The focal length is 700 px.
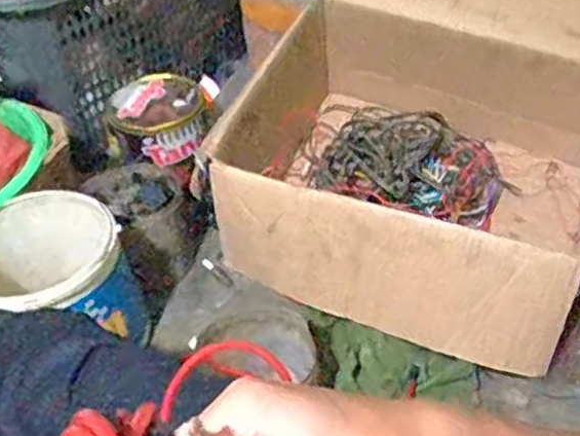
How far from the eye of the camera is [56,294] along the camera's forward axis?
0.833 metres

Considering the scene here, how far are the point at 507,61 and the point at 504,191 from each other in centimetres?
20.3

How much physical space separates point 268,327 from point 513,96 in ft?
1.684

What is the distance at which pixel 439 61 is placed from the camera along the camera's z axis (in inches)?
41.66

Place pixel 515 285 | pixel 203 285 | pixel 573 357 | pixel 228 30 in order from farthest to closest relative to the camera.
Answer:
pixel 228 30 → pixel 203 285 → pixel 573 357 → pixel 515 285

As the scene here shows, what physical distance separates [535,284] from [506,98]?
0.377 meters

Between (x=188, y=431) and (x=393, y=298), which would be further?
(x=393, y=298)

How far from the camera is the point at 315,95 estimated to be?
3.951 feet

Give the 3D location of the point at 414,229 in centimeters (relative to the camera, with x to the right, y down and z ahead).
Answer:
(14.6, 1.4, 80.3)

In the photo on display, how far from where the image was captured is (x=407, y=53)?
1.080m

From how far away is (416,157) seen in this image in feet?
3.405

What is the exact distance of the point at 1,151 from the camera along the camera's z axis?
39.31 inches

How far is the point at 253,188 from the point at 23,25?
18.80 inches

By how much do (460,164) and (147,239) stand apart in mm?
461

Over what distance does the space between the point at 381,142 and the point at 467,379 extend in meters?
0.383

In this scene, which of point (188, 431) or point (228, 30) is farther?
point (228, 30)

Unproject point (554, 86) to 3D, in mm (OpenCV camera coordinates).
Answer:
(392, -194, 995)

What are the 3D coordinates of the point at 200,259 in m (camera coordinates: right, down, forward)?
(-0.126, 0.062, 1.070)

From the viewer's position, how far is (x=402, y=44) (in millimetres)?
1073

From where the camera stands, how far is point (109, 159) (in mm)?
1158

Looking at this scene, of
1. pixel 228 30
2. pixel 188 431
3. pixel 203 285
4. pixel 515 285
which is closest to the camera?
pixel 188 431

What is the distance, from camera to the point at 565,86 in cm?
98.8

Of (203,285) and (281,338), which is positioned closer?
(281,338)
